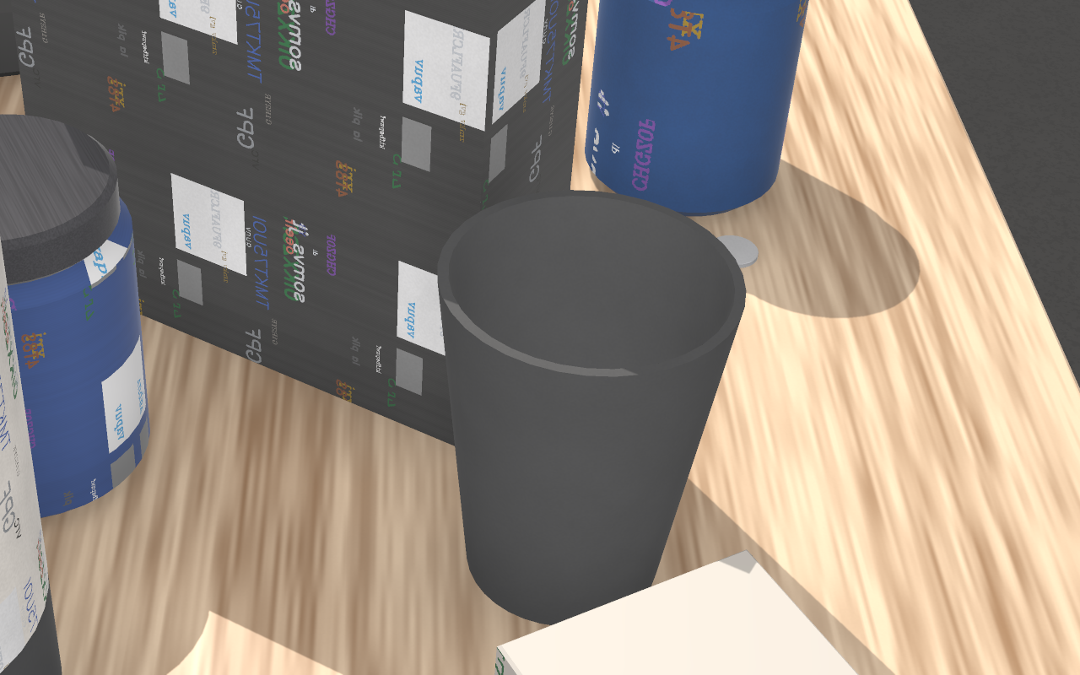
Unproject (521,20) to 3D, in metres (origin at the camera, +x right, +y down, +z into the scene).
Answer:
(-0.005, -0.088, 0.503)

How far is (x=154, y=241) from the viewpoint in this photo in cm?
60.0

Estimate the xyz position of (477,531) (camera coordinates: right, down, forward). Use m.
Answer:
(-0.018, 0.056, 0.517)

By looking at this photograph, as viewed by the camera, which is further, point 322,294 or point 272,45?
point 322,294

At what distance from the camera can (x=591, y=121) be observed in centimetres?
69.8

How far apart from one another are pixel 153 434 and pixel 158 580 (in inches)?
2.55

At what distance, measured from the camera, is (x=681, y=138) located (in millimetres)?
667

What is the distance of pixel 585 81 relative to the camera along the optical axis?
770 mm

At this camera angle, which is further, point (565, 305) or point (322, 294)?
point (322, 294)

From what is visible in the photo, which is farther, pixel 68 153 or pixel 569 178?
pixel 569 178

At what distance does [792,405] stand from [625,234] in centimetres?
12.4

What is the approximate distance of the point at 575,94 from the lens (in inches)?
21.99

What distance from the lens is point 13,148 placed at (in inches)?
20.30

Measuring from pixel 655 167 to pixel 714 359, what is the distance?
220 mm

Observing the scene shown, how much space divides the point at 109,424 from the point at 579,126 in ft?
0.90

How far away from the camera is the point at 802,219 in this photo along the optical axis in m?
0.70

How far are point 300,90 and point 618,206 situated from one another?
0.330 ft

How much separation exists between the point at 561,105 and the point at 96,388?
16.2 cm

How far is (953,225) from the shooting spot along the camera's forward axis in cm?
70.3

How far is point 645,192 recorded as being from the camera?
686 mm

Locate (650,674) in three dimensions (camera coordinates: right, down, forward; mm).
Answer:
(26, 79, 423)
